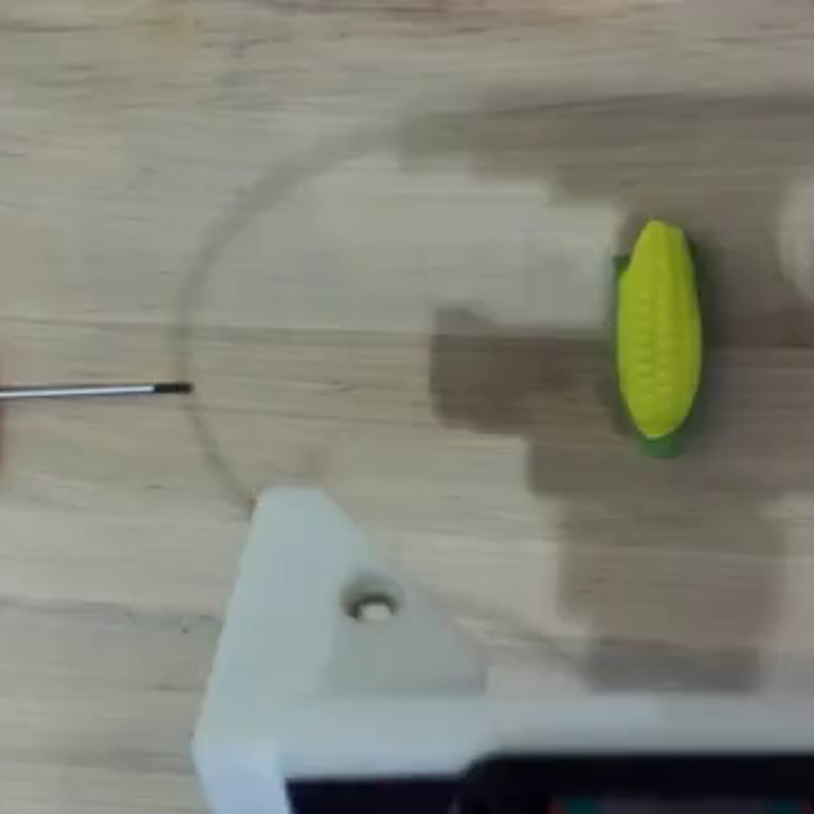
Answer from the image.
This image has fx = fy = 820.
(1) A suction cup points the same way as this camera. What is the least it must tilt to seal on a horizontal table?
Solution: 12°.
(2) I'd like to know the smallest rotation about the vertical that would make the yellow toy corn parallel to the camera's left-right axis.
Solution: 89°.
